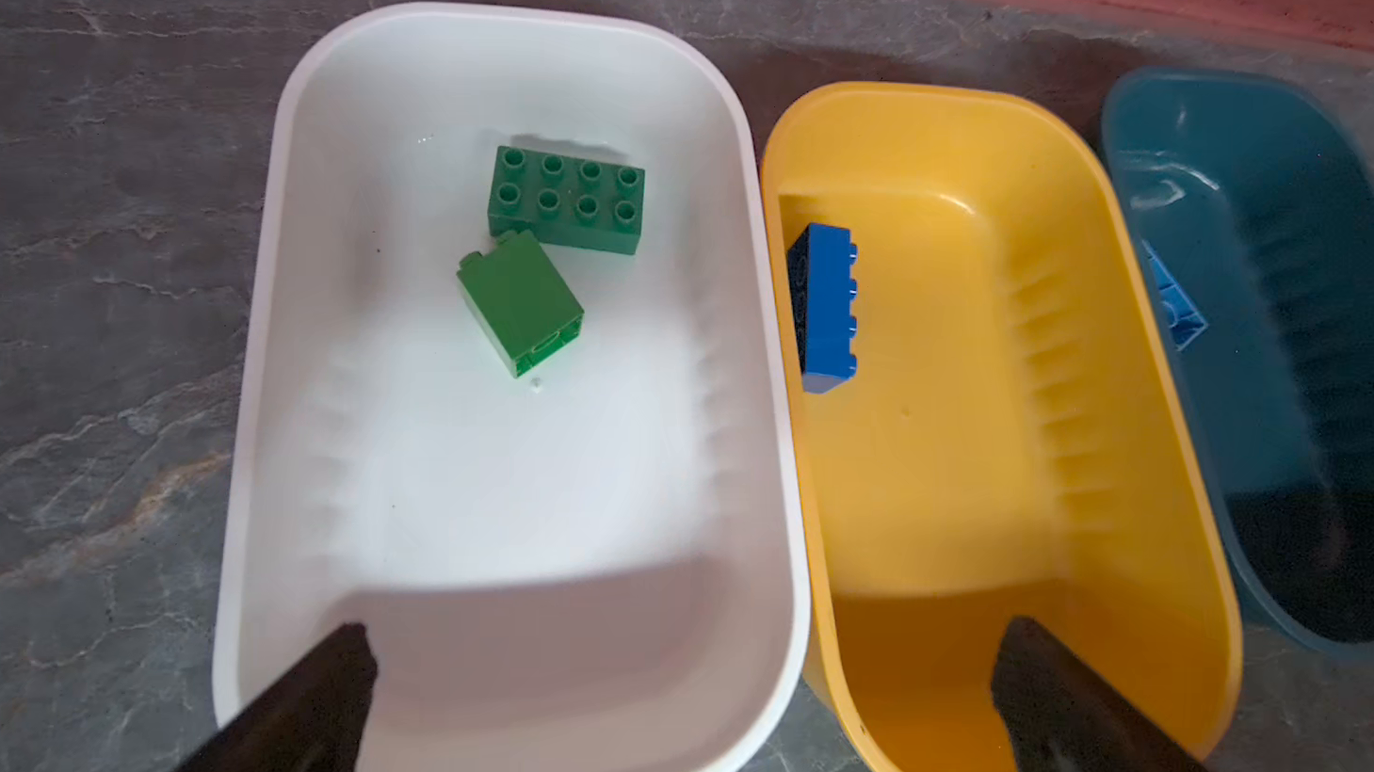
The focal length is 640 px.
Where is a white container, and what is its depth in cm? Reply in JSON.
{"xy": [254, 338], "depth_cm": 18.6}
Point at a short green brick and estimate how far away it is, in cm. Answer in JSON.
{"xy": [518, 300], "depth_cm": 23.7}
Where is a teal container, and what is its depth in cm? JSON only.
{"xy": [1351, 371], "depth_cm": 32.1}
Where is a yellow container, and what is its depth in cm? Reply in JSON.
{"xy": [912, 100], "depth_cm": 27.5}
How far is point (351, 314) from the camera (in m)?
0.25
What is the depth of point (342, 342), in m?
0.24
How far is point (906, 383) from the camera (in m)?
0.30
